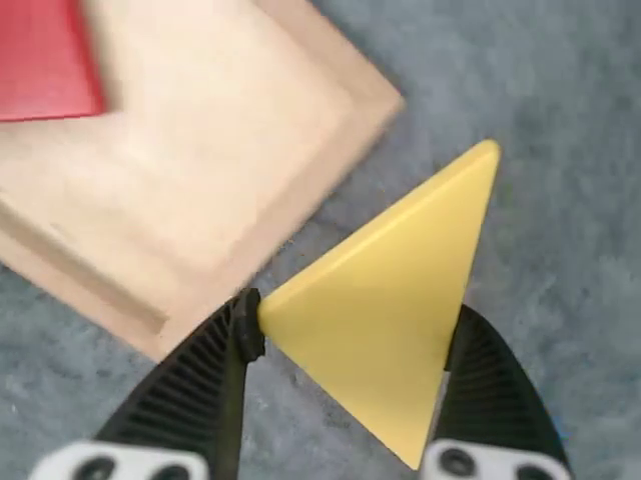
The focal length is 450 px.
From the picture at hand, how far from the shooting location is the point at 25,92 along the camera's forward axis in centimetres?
14.3

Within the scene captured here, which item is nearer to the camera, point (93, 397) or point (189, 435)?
point (189, 435)

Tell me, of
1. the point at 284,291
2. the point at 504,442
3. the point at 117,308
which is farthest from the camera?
the point at 117,308

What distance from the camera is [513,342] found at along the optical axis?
184 mm

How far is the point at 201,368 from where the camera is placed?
97 millimetres

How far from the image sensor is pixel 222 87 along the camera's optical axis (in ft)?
0.494

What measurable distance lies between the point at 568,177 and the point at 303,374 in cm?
12.6

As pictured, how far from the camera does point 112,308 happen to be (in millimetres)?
166

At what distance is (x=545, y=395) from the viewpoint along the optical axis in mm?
192

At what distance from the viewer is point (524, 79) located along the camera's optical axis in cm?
15.6

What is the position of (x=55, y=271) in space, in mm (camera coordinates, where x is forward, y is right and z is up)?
(163, -93, -13)

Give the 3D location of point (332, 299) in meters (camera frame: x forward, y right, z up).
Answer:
(0.120, 0.004, -0.017)

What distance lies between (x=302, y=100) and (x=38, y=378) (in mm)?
150

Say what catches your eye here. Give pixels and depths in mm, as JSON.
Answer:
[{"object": "yellow triangle", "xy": [391, 311], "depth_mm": 122}, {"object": "tray", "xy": [341, 140], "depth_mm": 158}]

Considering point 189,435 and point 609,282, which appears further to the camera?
point 609,282

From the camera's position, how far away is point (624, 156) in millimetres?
164

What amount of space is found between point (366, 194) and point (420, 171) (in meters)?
0.021

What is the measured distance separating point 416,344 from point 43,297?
5.45 inches
